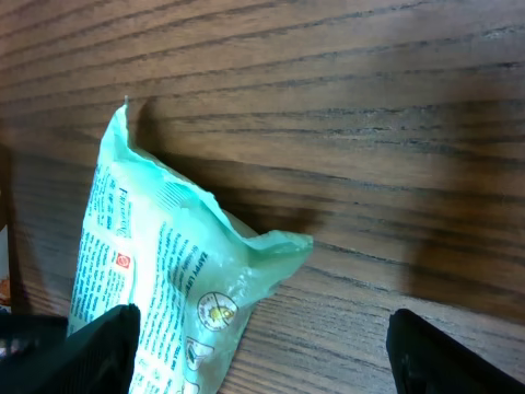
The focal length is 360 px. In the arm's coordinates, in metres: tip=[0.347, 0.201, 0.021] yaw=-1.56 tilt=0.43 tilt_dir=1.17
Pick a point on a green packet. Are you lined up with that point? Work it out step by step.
Green packet: pixel (173, 258)
Going straight down, the gripper lands at: (298, 278)
Gap right in the picture ≈ -0.034 m
Gap up in the picture ≈ 0.011 m
Picture right, in the arm's axes = (cos(yaw), sin(yaw)) = (cos(-1.56), sin(-1.56)) = (0.011, -1.000)
Picture up, in the arm's axes = (-sin(yaw), cos(yaw)) = (1.000, 0.011)
Move = gap right × picture right + gap up × picture up = -0.034 × (0.011, -1.000) + 0.011 × (1.000, 0.011) = (0.011, 0.034) m
Goal = tip + move = (0.347, 0.201) + (0.011, 0.034) = (0.358, 0.235) m
Length of the move = √(0.011² + 0.034²) = 0.036 m
Lined up (within 0.02 m)? 0.036 ≥ 0.02, so no
